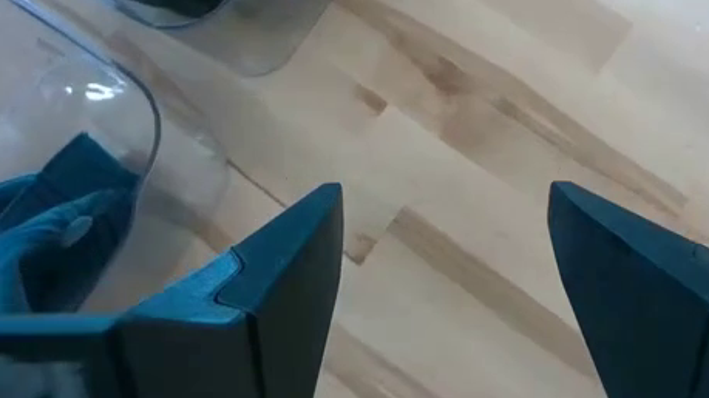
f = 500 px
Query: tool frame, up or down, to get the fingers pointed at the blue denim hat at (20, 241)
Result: down
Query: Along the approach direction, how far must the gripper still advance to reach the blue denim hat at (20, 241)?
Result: 7.5cm
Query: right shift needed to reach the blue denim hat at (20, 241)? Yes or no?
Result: no
